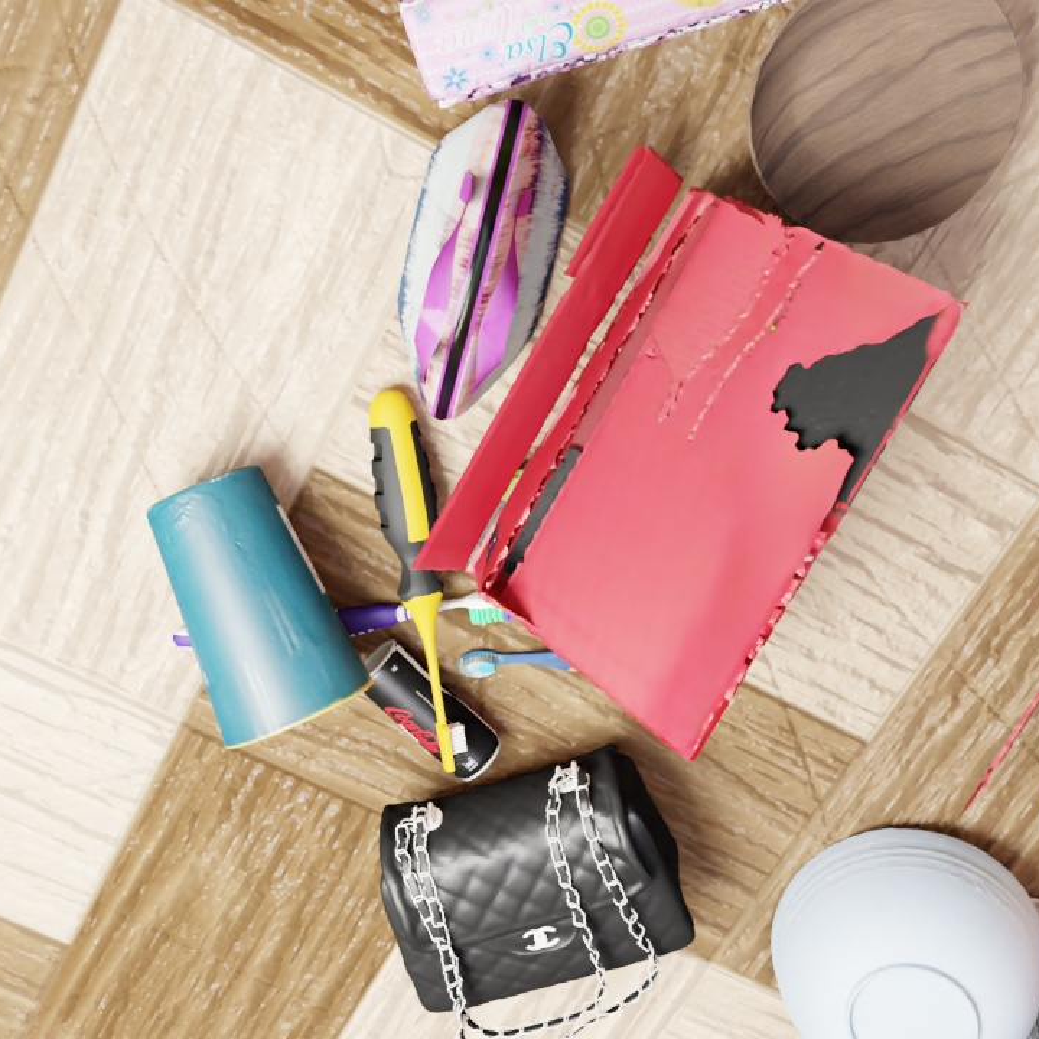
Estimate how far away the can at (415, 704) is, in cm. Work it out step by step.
Edge pixels: (369, 655), (488, 767)
Physical size across the view ≈ 8.6 cm
Size in the image = √((488 - 369)² + (767 - 655)²) = 163 px
Focal length ≈ 1320 px
Depth = focal length × physical size / size in the image = 1320 × 8.6 / 163 = 69.6 cm
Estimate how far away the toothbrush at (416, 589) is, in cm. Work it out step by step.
Edge pixels: (380, 392), (454, 772)
Physical size across the view ≈ 19.3 cm
Size in the image = √((454 - 380)² + (772 - 392)²) = 387 px
Depth = focal length × physical size / size in the image = 1320 × 19.3 / 387 = 65.8 cm
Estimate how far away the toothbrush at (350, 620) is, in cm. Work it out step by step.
Edge pixels: (175, 633), (501, 610)
Physical size across the view ≈ 16.9 cm
Size in the image = √((501 - 175)² + (633 - 610)²) = 327 px
Depth = focal length × physical size / size in the image = 1320 × 16.9 / 327 = 68.2 cm
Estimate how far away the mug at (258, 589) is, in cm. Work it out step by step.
Edge pixels: (195, 484), (303, 722)
Physical size across the view ≈ 12.7 cm
Size in the image = √((303 - 195)² + (722 - 484)²) = 261 px
Depth = focal length × physical size / size in the image = 1320 × 12.7 / 261 = 64.2 cm
